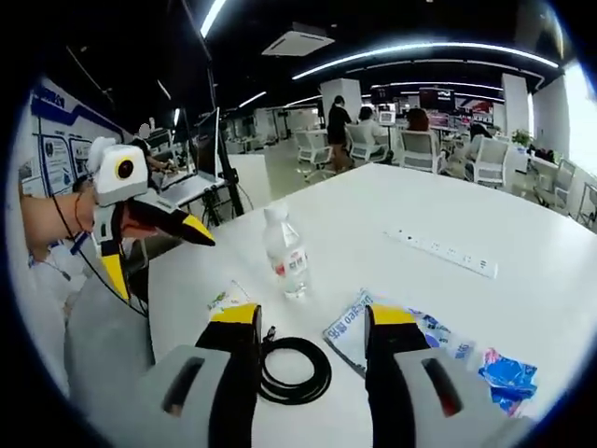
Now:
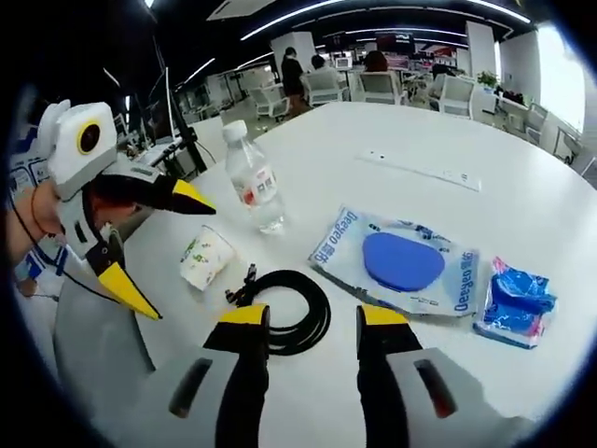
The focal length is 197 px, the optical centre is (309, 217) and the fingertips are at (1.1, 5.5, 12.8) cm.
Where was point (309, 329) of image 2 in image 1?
[310, 388]
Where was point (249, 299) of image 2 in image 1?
[264, 354]
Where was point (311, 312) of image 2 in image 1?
[314, 376]
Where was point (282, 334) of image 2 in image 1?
[285, 388]
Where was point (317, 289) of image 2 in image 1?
[324, 358]
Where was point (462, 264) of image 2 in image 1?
[456, 355]
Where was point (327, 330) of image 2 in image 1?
[325, 390]
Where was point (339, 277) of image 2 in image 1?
[345, 353]
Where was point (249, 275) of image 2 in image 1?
[268, 336]
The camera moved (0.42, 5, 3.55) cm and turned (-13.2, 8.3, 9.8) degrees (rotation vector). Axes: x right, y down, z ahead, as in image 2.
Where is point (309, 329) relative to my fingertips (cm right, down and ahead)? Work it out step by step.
In image 1: (310, 388)
Lens distortion: too large to triangulate
Depth by eye ≈ 18.3 cm
Right of the camera ≈ 0.0 cm
Down from the camera ≈ 11.7 cm
Offset = (right, down, depth) − fingertips = (0.0, 11.7, 18.3) − (1.1, 5.5, 12.8) = (-1.1, 6.2, 5.5) cm
If I closed now, would that point be between the fingertips? no
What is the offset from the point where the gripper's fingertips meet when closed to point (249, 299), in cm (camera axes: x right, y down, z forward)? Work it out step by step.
In image 1: (264, 354)
Lens distortion: too large to triangulate
Depth by eye ≈ 21.9 cm
Right of the camera ≈ -7.3 cm
Down from the camera ≈ 10.1 cm
Offset = (right, down, depth) − fingertips = (-7.3, 10.1, 21.9) − (1.1, 5.5, 12.8) = (-8.4, 4.6, 9.1) cm
If I closed now, would that point be between the fingertips? no
